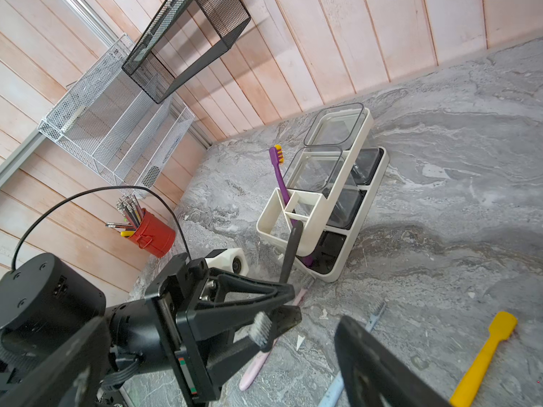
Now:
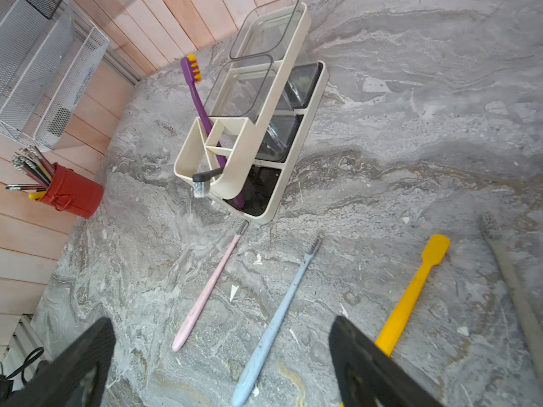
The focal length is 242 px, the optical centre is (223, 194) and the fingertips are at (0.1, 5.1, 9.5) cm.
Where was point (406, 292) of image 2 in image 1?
[474, 363]
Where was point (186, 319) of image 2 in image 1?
[253, 361]
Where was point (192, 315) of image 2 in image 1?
[259, 358]
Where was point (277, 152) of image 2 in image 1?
[342, 220]
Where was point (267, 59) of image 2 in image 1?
[336, 149]
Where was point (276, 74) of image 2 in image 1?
[345, 161]
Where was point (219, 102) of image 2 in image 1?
[293, 176]
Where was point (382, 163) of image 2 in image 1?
[444, 240]
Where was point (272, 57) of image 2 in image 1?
[341, 148]
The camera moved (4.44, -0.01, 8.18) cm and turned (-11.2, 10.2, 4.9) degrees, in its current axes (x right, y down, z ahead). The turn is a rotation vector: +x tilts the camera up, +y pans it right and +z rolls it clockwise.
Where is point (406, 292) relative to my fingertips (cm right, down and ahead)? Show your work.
Same point in image 1: (474, 363)
Lens distortion: small, but non-square pixels can throw off triangulation
Depth ≈ 20.0 cm
Right of the camera ≈ 15.3 cm
Down from the camera ≈ 7.6 cm
From the fingertips = (right, down, depth) − fingertips = (15.3, 7.6, 20.0) − (0.1, 5.1, 9.5) = (15.2, 2.5, 10.5) cm
Between the fingers? no
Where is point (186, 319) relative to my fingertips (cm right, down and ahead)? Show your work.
Same point in image 1: (253, 361)
Lens distortion: small
Corrected for the turn = (253, 361) rotated by (11.2, -10.2, -4.9) degrees = (220, 297)
Shift in x = 220 − 186 = 34 px
Pixels from centre = 220 − 223 = -3 px
Depth = (focal length × move right − pixels from centre × move ahead) / shift = (242 × 4.44 − (-3) × 8.18) / 34 = (1074.48 − (-24.54)) / 34 = 1099.02 / 34 = 32.3 cm
Right of the camera ≈ -4.9 cm
Down from the camera ≈ 15.6 cm
From the fingertips = (right, down, depth) − fingertips = (-4.9, 15.6, 32.3) − (0.1, 5.1, 9.5) = (-5.0, 10.5, 22.8) cm
Between the fingers? no
